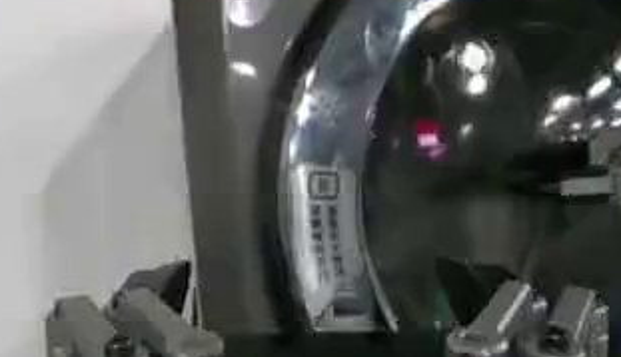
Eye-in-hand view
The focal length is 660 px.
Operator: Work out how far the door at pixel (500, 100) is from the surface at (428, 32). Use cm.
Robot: ~10.5 centimeters.
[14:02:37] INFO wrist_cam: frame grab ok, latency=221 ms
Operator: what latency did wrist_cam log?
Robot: 221 ms
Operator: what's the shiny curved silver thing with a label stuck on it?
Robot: rim of a round door
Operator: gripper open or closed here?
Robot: It's open, with the fingers well apart.
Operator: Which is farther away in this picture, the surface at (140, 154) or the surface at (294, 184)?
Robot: The surface at (140, 154).
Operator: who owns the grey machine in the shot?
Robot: can't tell from a photo
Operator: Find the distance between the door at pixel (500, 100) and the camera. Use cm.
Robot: ~64.7 centimeters.
